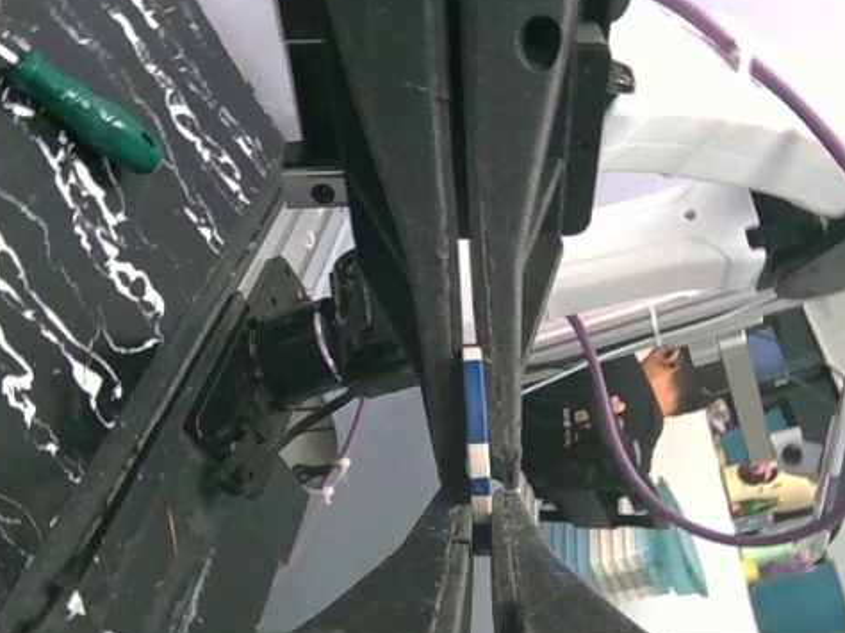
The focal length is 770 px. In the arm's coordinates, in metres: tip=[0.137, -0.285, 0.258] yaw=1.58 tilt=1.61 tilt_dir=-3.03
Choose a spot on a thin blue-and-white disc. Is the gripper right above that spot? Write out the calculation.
Thin blue-and-white disc: at (476, 418)
Spot straight below the gripper: left of the picture
Gap right in the picture ≈ -0.021 m, after correcting for the viewing angle (in raw pixels, the point is right of the landing spot)
Gap up in the picture ≈ -0.001 m
Picture right, in the arm's axes = (cos(yaw), sin(yaw)) = (cos(1.58), sin(1.58)) = (-0.009, 1.000)
Picture up, in the arm's axes = (-sin(yaw), cos(yaw)) = (-1.000, -0.009)
Move = gap right * picture right + gap up * picture up = -0.021 * (-0.009, 1.000) + (-0.001) * (-1.000, -0.009) = (0.001, -0.021) m
Goal = tip + move = (0.137, -0.285) + (0.001, -0.021) = (0.138, -0.306) m
Distance to move = sqrt(0.001^2 + (-0.021)^2) = 0.021 m
Lined up (within 0.02 m)? 0.021 >= 0.02, so no
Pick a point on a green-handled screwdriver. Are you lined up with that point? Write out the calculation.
Green-handled screwdriver: at (88, 116)
Spot straight below the gripper: left of the picture
Gap right in the picture ≈ -0.029 m, after correcting for the viewing angle (in raw pixels, the point is right of the landing spot)
Gap up in the picture ≈ 0.312 m
Picture right, in the arm's axes = (cos(yaw), sin(yaw)) = (cos(1.58), sin(1.58)) = (-0.009, 1.000)
Picture up, in the arm's axes = (-sin(yaw), cos(yaw)) = (-1.000, -0.009)
Move = gap right * picture right + gap up * picture up = -0.029 * (-0.009, 1.000) + 0.312 * (-1.000, -0.009) = (-0.312, -0.032) m
Goal = tip + move = (0.137, -0.285) + (-0.312, -0.032) = (-0.175, -0.317) m
Distance to move = sqrt((-0.312)^2 + (-0.032)^2) = 0.314 m
Lined up (within 0.02 m)? 0.314 >= 0.02, so no
